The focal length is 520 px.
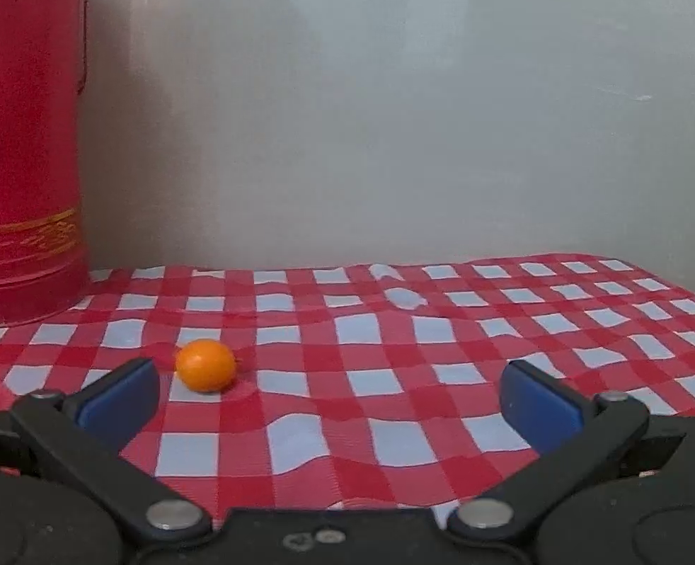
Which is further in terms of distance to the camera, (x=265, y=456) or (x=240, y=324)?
(x=240, y=324)

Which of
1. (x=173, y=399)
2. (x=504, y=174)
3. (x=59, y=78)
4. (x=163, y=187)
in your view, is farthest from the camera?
(x=504, y=174)

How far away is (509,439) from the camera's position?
0.277m

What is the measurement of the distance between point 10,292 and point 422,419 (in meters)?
0.313

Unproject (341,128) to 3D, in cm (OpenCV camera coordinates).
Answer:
(-0.6, -15.2, 50.7)

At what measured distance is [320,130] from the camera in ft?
1.652

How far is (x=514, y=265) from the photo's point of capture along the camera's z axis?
0.560 meters

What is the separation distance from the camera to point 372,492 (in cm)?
23.1

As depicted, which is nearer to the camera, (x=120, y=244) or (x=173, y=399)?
(x=173, y=399)

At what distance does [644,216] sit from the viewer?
61.3cm

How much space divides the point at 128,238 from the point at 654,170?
63.8 centimetres

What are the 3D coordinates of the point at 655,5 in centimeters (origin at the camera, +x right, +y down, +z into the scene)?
(39.9, -34.3, 52.1)

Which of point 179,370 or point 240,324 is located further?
point 240,324

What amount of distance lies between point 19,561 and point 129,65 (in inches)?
19.58

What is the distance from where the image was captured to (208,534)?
0.192 ft

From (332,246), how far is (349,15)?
236 mm

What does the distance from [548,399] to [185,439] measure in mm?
211

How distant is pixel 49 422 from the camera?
7.8 centimetres

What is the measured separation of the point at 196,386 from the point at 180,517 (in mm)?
253

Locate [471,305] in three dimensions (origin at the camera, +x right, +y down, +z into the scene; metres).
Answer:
(0.108, 0.021, 0.453)

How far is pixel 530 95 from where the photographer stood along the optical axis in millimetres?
532

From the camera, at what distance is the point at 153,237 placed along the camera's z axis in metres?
0.505

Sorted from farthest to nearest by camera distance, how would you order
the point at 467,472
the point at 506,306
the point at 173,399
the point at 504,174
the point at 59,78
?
the point at 504,174 > the point at 506,306 > the point at 59,78 > the point at 173,399 > the point at 467,472
